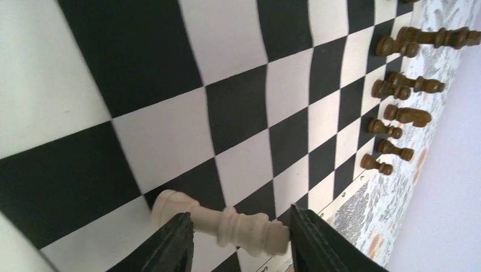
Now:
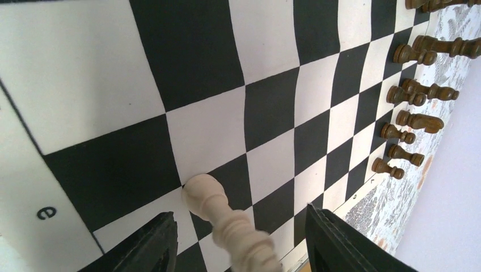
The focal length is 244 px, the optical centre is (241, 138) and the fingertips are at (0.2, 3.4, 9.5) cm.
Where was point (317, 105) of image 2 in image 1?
[292, 103]
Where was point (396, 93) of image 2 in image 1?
[381, 88]
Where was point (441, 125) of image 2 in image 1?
[428, 119]
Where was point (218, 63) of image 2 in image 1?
[170, 64]
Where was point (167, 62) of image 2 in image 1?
[108, 65]
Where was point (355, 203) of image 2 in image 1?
[344, 201]
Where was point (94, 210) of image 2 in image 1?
[38, 227]
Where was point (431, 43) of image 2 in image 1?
[415, 34]
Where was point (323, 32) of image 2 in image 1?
[292, 26]
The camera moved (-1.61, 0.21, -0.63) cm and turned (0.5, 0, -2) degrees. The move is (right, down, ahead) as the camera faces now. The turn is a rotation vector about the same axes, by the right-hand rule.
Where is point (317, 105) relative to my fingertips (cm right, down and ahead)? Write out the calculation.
In image 1: (292, 103)
Lens distortion: small
Corrected for the turn = (292, 103) rotated by (-0.5, 0, 2) degrees = (293, 107)
Disparity in x = 293 − 317 = -24 px
Pixels from centre = 293 − 241 = 52 px
Depth = (focal length × move right − pixels from centre × move ahead) / disparity = (244 × (-1.61) − 52 × (-0.63)) / (-24) = (-392.84 − (-32.76)) / (-24) = -360.08 / (-24) = 15.0 cm
Right of the camera = (x − centre x) × depth / focal length = (317 − 241) × 15.0 / 244 = 4.7 cm
Down from the camera = (y − centre y) × depth / focal length = (105 − 138) × 15.0 / 244 = -2.0 cm
From the fingertips = (right, down, depth) − fingertips = (4.7, -2.0, 15.0) − (0.2, 3.4, 9.5) = (4.5, -5.4, 5.5) cm
Between the fingers? no
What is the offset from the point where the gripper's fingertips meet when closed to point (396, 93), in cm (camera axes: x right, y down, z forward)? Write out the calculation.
In image 1: (381, 88)
Lens distortion: small
Corrected for the turn = (381, 88) rotated by (-0.5, 0, 2) degrees = (382, 95)
Disparity in x = 382 − 396 = -14 px
Pixels from centre = 382 − 241 = 141 px
Depth = (focal length × move right − pixels from centre × move ahead) / disparity = (244 × (-1.61) − 141 × (-0.63)) / (-14) = (-392.84 − (-88.83)) / (-14) = -304.01 / (-14) = 21.7 cm
Right of the camera = (x − centre x) × depth / focal length = (396 − 241) × 21.7 / 244 = 13.8 cm
Down from the camera = (y − centre y) × depth / focal length = (93 − 138) × 21.7 / 244 = -4.0 cm
From the fingertips = (right, down, depth) − fingertips = (13.8, -4.0, 21.7) − (0.2, 3.4, 9.5) = (13.6, -7.4, 12.2) cm
Between the fingers? no
